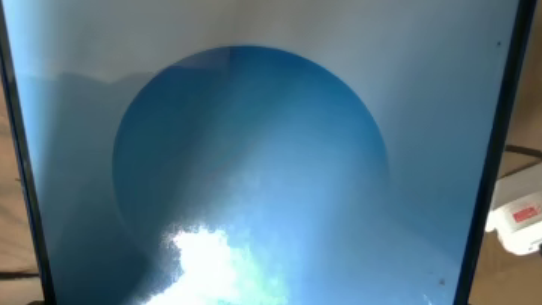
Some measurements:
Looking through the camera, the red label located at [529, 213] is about 391 mm away.
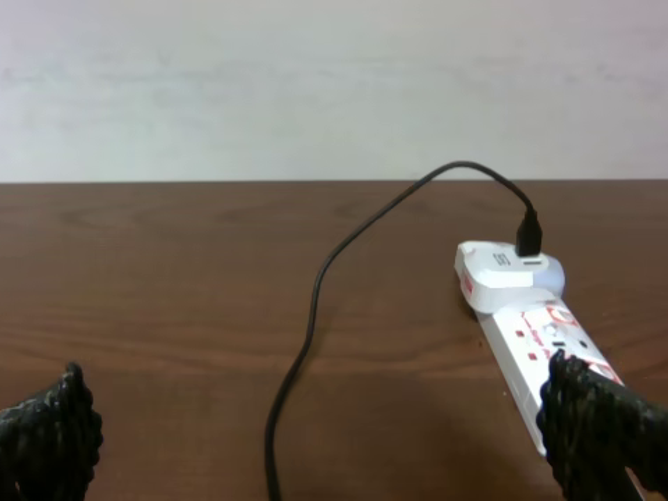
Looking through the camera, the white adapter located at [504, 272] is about 330 mm away.
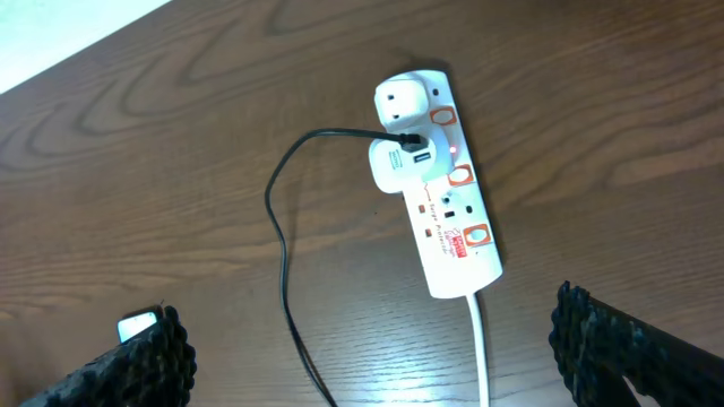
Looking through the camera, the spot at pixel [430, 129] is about 300 mm away.
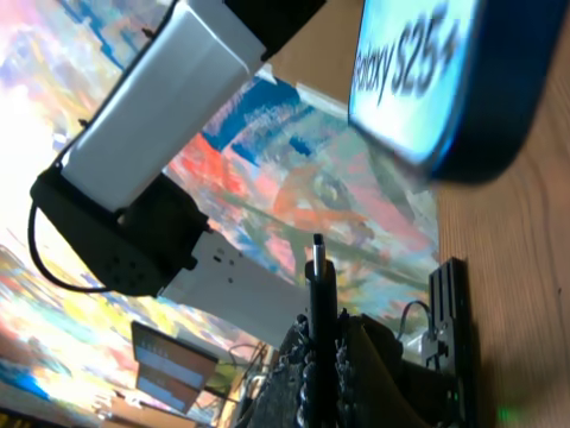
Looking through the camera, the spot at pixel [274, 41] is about 209 mm away.
